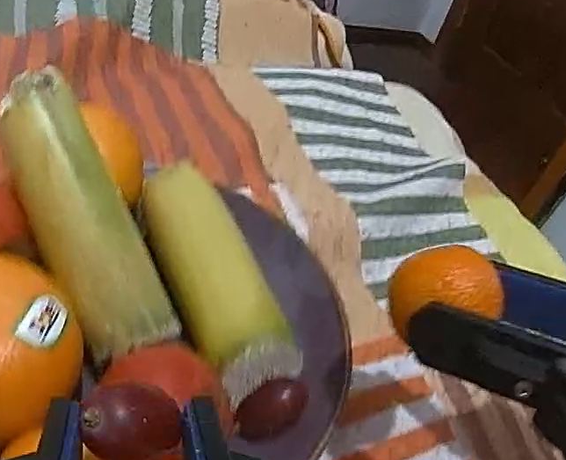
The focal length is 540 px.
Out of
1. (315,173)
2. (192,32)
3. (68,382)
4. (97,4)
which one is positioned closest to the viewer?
(68,382)

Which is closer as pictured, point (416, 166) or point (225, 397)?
point (225, 397)

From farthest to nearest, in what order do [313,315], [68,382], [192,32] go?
1. [192,32]
2. [313,315]
3. [68,382]

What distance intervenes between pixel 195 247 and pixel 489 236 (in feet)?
0.794

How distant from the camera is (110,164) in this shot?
22.2 centimetres

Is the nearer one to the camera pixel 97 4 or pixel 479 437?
pixel 479 437

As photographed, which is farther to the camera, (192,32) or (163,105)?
(192,32)

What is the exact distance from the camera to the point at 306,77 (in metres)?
0.403

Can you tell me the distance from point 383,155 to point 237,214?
0.156 m

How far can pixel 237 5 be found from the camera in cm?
47.6

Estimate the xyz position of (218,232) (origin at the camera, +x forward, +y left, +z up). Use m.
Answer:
(0.223, 0.027, -0.001)

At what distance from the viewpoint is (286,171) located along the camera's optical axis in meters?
0.318

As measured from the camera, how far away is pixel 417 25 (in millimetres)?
2181

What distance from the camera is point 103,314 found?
0.175m

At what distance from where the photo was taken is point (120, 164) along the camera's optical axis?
225mm

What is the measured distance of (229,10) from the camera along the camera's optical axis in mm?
468

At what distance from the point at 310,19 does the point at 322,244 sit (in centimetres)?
34.8

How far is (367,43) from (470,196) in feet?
5.998

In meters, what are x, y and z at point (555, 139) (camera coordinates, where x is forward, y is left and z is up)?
(1.789, -1.021, 0.338)

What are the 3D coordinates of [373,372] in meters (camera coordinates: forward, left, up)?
(0.240, -0.043, -0.063)

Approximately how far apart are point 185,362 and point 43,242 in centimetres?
6.8

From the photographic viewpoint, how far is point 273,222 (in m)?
0.263

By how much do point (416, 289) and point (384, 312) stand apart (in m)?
0.132
